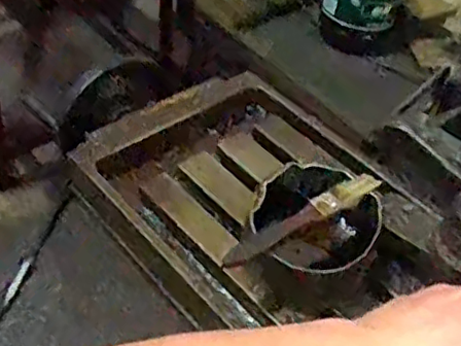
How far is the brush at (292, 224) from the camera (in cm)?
50.9
